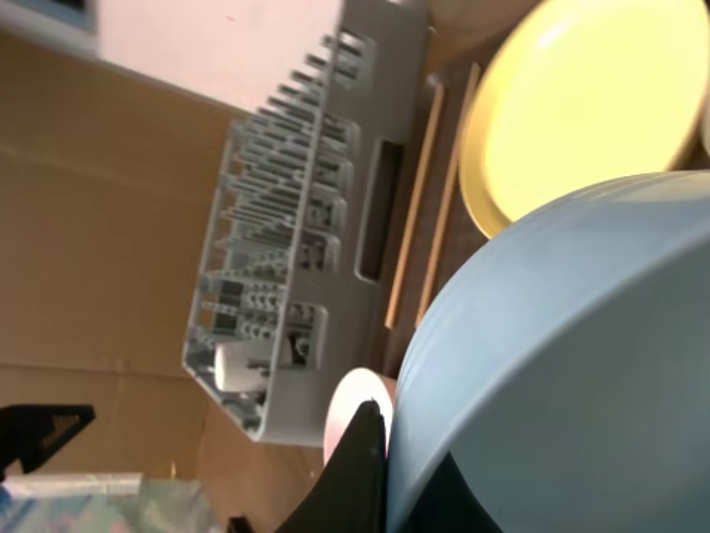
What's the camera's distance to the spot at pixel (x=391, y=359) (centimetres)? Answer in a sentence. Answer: In this image, the depth of the spot at pixel (x=391, y=359) is roughly 45.0 cm.
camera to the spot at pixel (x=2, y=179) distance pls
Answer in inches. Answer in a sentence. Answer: Looking through the camera, the spot at pixel (x=2, y=179) is about 35.9 in away.
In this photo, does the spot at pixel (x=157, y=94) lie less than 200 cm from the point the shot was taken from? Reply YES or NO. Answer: YES.
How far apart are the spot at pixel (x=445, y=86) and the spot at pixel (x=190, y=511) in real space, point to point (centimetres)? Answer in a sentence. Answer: Going straight from the spot at pixel (x=445, y=86) to the spot at pixel (x=190, y=511) covers 101.6 cm.
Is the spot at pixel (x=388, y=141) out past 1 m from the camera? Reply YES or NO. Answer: NO.
